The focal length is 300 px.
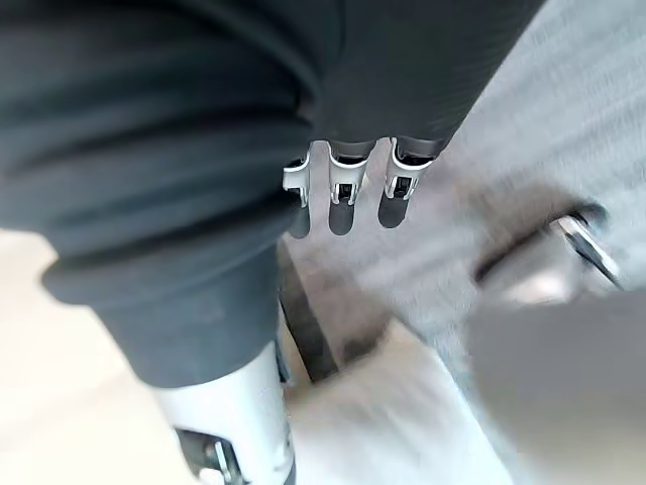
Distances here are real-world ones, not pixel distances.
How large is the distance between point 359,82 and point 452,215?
1.604ft

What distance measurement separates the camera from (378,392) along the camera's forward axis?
386mm

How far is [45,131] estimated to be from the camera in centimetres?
3.9

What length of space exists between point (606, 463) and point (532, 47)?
570 mm

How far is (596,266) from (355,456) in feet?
1.368

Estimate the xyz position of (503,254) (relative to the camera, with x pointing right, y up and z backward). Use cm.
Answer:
(29.3, 0.2, -47.4)

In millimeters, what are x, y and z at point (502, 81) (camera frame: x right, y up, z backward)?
(299, 278, -483)

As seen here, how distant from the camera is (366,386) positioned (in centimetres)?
39.6

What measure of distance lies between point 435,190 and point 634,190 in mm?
260

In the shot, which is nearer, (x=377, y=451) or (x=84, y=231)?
(x=84, y=231)

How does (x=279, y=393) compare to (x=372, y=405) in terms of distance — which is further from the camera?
(x=372, y=405)

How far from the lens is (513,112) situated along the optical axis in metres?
0.477

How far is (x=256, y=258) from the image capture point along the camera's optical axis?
0.213ft

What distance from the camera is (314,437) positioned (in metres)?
0.308

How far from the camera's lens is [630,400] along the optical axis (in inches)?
5.50

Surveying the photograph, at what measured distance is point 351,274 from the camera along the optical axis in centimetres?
58.2

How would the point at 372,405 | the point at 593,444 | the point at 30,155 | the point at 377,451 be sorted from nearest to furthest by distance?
the point at 30,155 → the point at 593,444 → the point at 377,451 → the point at 372,405

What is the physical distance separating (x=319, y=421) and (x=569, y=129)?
1.750 ft

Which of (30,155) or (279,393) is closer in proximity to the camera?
(30,155)

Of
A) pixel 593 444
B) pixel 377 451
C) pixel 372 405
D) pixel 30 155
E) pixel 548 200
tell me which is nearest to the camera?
pixel 30 155

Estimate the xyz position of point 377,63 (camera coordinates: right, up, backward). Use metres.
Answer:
(0.014, 0.044, -0.069)

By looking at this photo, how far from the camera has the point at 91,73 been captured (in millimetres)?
37

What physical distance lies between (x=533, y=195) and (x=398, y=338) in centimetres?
30.7
